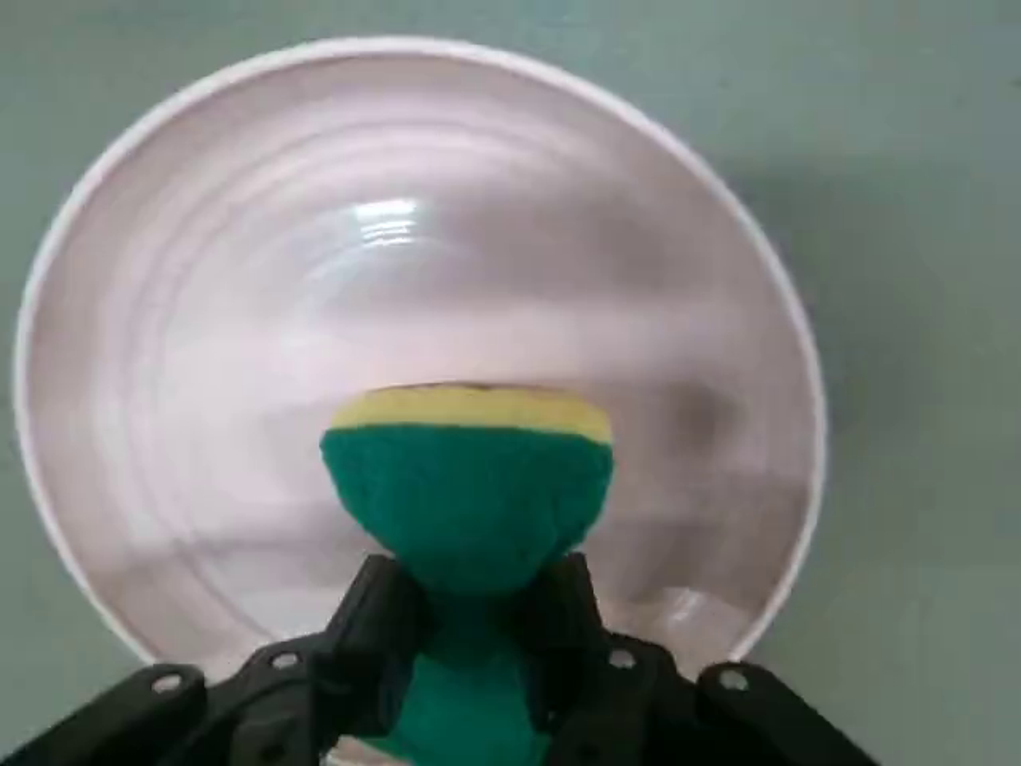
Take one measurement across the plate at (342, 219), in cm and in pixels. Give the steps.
Physical span ≈ 19.0 cm
Edges: (16, 359), (815, 353)
Span in the image = √((815 − 16)² + (359 − 353)²) = 799 px
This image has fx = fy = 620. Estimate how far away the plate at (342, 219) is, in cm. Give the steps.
Depth = focal length × physical span / span in the image = 620 × 19.0 / 799 = 14.7 cm
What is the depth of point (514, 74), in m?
0.12
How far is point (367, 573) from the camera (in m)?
0.13
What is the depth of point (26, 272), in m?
0.17
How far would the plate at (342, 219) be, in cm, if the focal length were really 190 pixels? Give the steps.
Depth = focal length × physical span / span in the image = 190 × 19.0 / 799 = 4.5 cm
